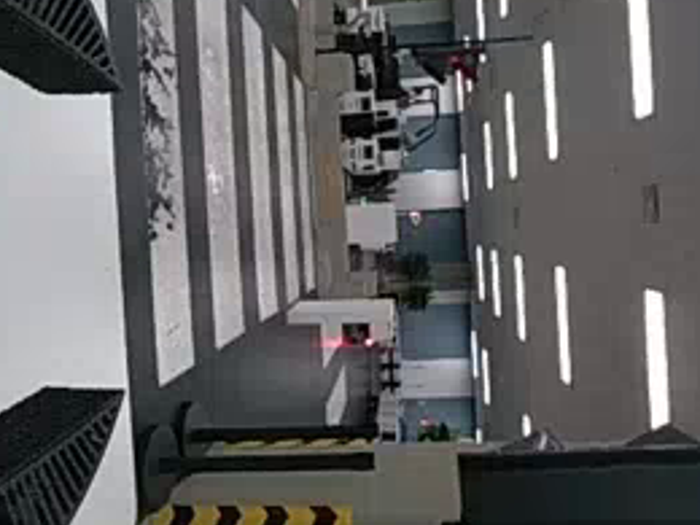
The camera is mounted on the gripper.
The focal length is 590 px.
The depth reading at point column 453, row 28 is 44.0 feet.
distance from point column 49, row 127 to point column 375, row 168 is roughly 29.5 feet
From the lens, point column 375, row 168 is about 30.7 feet away.
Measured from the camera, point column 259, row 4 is 14.8 feet away.
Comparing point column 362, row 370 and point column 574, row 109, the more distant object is point column 362, row 370.
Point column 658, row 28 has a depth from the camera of 11.9 feet.
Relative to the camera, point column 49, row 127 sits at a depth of 1.7 feet.
